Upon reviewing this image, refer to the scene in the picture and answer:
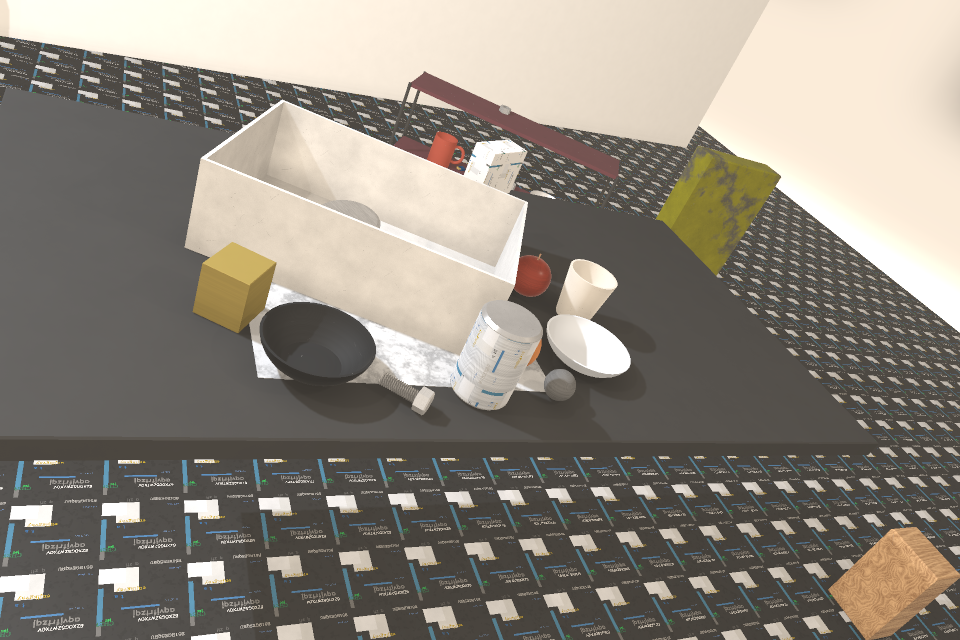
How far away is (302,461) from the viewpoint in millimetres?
1743

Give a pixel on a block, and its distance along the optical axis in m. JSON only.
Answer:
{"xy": [233, 286], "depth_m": 0.749}

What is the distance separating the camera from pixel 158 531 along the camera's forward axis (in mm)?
1458

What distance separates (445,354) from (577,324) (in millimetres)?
236

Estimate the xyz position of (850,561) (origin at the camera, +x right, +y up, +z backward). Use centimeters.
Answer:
(115.0, -74.9, -223.9)

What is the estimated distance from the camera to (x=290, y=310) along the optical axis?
2.598 ft

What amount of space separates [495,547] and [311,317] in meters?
1.119

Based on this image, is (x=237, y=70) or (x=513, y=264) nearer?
(x=513, y=264)

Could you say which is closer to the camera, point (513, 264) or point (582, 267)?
point (513, 264)

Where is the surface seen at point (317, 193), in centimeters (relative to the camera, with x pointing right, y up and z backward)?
(-24.5, 19.1, -108.8)

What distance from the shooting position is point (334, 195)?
1086mm

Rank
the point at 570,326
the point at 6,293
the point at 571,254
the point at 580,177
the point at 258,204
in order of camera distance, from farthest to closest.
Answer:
the point at 580,177, the point at 571,254, the point at 570,326, the point at 258,204, the point at 6,293

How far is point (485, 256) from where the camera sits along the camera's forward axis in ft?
3.639

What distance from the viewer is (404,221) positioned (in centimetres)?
109.5

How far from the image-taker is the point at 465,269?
83.6 centimetres

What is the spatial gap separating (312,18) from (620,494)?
276.9 cm

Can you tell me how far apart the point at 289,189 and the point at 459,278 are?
0.374 metres

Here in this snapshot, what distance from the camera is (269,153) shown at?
1.051 m
